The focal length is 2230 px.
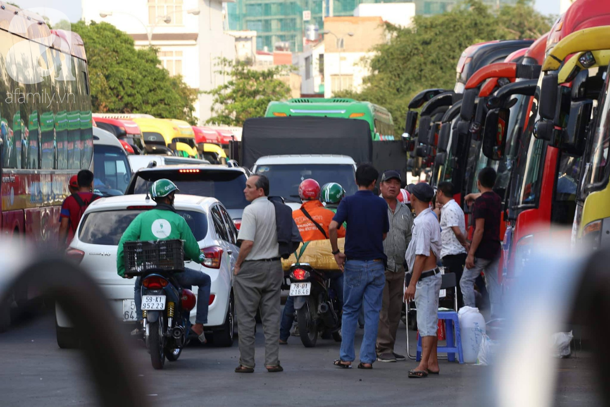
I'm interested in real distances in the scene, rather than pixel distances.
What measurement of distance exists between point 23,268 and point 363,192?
628 inches

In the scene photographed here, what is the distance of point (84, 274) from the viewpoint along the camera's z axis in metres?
3.23

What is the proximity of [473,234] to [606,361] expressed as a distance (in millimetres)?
21015

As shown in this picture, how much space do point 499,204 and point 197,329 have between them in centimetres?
614

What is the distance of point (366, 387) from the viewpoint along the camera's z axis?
16766 mm

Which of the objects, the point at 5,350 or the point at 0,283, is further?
the point at 5,350

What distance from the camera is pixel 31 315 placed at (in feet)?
10.5

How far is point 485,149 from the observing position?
26.2 m

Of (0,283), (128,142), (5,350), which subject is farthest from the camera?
(128,142)

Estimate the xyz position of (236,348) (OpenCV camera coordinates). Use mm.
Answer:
(-676, 1423, 21922)

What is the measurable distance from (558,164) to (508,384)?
59.6 ft

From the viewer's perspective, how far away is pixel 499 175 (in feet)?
98.6

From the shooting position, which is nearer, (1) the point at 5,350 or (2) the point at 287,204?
(1) the point at 5,350

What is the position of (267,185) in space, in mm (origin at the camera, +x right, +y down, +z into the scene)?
(-317, -153, 18969)

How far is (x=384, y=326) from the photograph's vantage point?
20312 mm

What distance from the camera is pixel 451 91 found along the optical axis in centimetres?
4650

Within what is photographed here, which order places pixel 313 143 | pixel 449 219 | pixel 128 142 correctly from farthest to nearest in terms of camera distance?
pixel 128 142 > pixel 313 143 > pixel 449 219

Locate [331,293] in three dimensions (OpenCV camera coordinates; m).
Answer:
(0.27, 0.91, 22.44)

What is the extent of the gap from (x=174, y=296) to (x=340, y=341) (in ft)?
18.5

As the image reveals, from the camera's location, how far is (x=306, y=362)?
19859 mm

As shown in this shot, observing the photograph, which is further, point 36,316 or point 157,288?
point 157,288

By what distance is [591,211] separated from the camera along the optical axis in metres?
16.7

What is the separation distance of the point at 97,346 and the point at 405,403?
12.1 m
